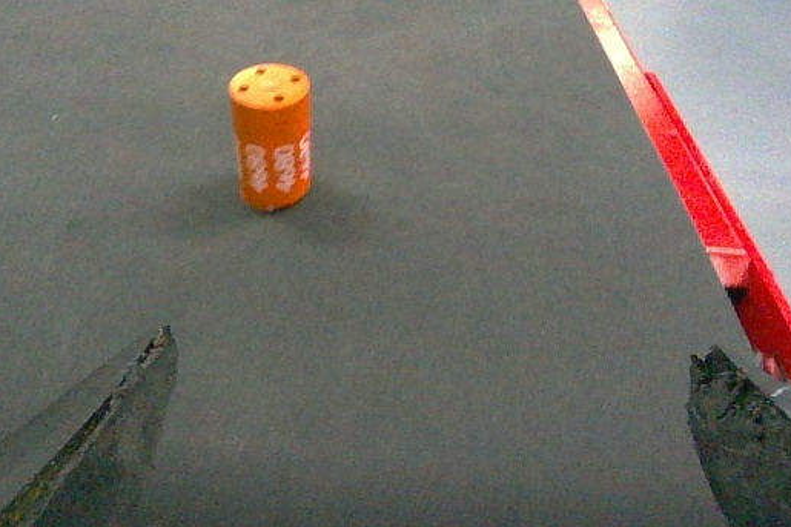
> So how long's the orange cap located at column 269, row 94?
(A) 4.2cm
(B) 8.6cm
B
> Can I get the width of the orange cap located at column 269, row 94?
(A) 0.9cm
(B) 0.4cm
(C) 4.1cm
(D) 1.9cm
C
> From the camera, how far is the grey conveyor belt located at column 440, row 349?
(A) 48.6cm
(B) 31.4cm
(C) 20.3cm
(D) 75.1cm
B
